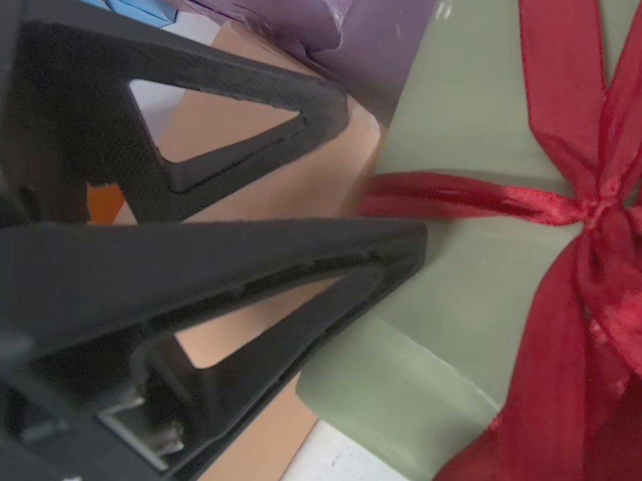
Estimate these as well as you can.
Of pixel (x=123, y=405) and pixel (x=602, y=74), the more distant from the viewpoint is pixel (x=602, y=74).
Of pixel (x=375, y=251) and pixel (x=151, y=231), the more distant from the viewpoint is pixel (x=375, y=251).
Of pixel (x=481, y=55) and pixel (x=574, y=206), the more distant from the viewpoint is pixel (x=481, y=55).
In this image, the depth of pixel (x=408, y=457) is roughly 10.5 cm.
Pixel (x=602, y=74) and pixel (x=481, y=55) are 3.5 cm apart.
The real-world distance between pixel (x=151, y=231) and pixel (x=375, y=251) is approximately 4.8 cm.
Pixel (x=574, y=206) and pixel (x=408, y=457) are 6.7 cm apart.
